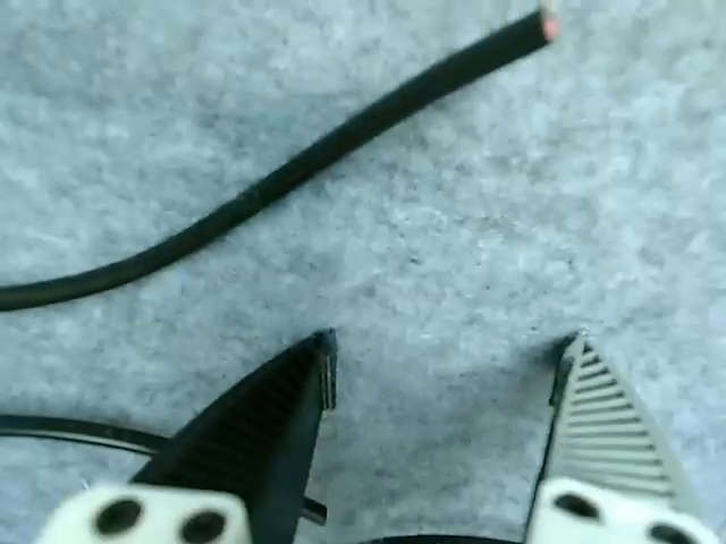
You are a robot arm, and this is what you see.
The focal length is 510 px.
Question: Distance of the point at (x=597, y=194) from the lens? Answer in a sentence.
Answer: The camera is 3.8 inches from the point at (x=597, y=194).

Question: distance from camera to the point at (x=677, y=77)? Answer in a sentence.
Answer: That's 3.3 inches.

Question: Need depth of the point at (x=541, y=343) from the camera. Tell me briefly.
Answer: 4.5 inches, roughly.

